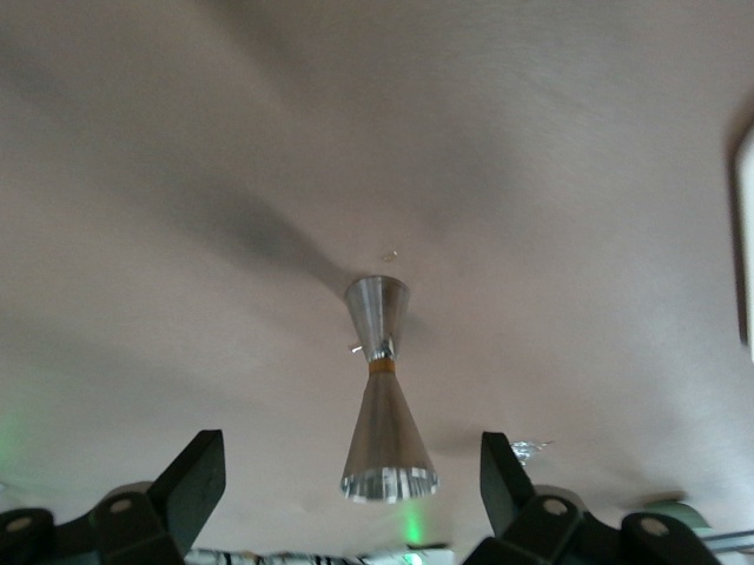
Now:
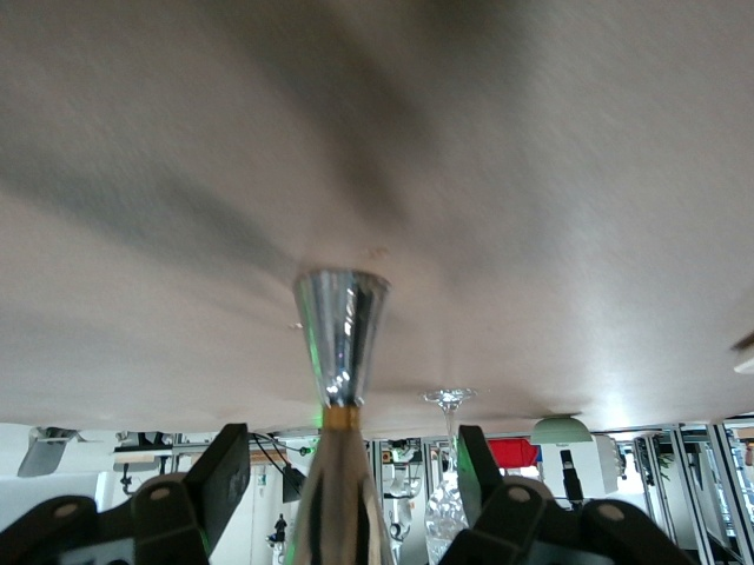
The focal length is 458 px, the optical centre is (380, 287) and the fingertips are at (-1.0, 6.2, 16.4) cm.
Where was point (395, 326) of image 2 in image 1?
[429, 341]
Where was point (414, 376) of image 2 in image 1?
[470, 419]
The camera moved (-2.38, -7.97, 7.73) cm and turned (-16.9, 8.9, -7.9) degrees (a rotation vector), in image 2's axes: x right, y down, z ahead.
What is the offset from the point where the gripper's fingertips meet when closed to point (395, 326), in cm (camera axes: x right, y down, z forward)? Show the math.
In image 1: (429, 341)
Lens distortion: small
Corrected for the turn = (429, 341) rotated by (16.9, -8.9, 7.9) degrees = (359, 206)
Parallax in y = 206 − 326 = -120 px
Pixels from centre = 206 − 287 = -81 px
Depth = (focal length × move down − pixels from centre × move ahead) ÷ parallax = (458 × (-7.97) − (-81) × 7.73) ÷ (-120) = (-3650.26 − (-626.13)) ÷ (-120) = -3024.13 ÷ (-120) = 25.2 cm
Right of the camera = (x − centre x) × depth ÷ focal length = (395 − 380) × 25.2 ÷ 458 = 0.8 cm
Down from the camera = (y − centre y) × depth ÷ focal length = (326 − 287) × 25.2 ÷ 458 = 2.1 cm
Offset = (right, down, depth) − fingertips = (0.8, 2.1, 25.2) − (-1.0, 6.2, 16.4) = (1.8, -4.1, 8.8) cm
Between the fingers? no
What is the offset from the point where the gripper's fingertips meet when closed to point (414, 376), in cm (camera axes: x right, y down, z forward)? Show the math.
In image 1: (470, 419)
Lens distortion: small
Corrected for the turn = (470, 419) rotated by (16.9, -8.9, 7.9) degrees = (386, 285)
Parallax in y = 285 − 376 = -91 px
Pixels from centre = 285 − 287 = -2 px
Depth = (focal length × move down − pixels from centre × move ahead) ÷ parallax = (458 × (-7.97) − (-2) × 7.73) ÷ (-91) = (-3650.26 − (-15.46)) ÷ (-91) = -3634.8 ÷ (-91) = 39.9 cm
Right of the camera = (x − centre x) × depth ÷ focal length = (414 − 380) × 39.9 ÷ 458 = 3.0 cm
Down from the camera = (y − centre y) × depth ÷ focal length = (376 − 287) × 39.9 ÷ 458 = 7.8 cm
Offset = (right, down, depth) − fingertips = (3.0, 7.8, 39.9) − (-1.0, 6.2, 16.4) = (4.0, 1.6, 23.5) cm
Between the fingers? no
